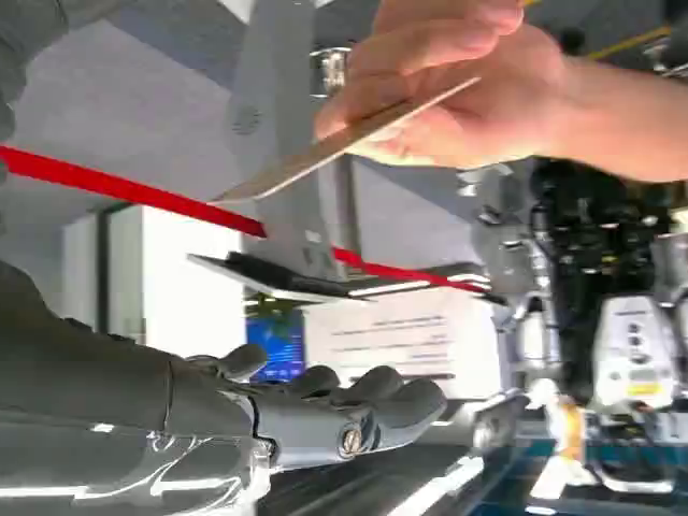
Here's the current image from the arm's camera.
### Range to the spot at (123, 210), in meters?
3.31

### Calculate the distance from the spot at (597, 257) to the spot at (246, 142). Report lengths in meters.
1.31

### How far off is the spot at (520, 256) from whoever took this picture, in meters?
1.76

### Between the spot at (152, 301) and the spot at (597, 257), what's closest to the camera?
spot at (597, 257)

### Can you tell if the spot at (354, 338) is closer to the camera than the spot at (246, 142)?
no

